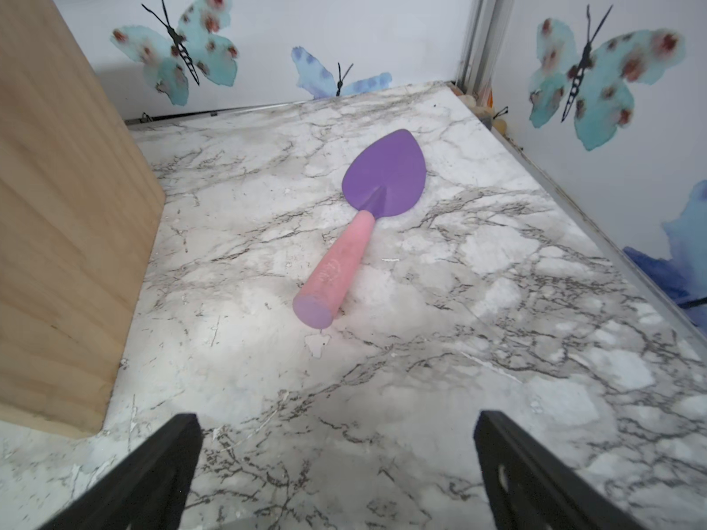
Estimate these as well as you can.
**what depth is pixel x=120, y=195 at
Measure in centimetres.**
20.1 centimetres

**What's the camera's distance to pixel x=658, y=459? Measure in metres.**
0.155 metres

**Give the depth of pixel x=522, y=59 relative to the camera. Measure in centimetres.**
36.7 centimetres

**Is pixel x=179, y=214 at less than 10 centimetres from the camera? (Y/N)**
N

